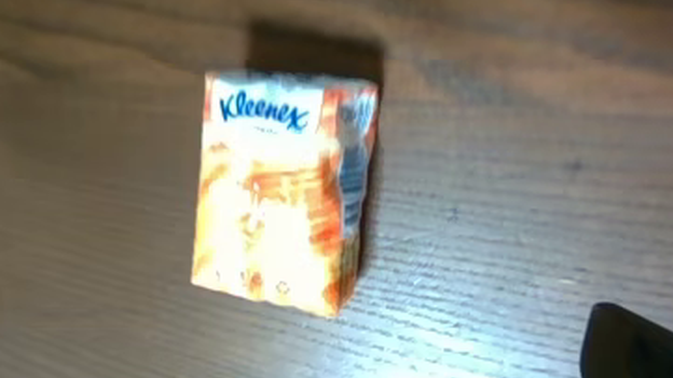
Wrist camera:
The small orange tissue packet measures 52 mm across.
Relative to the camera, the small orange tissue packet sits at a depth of 180 mm.
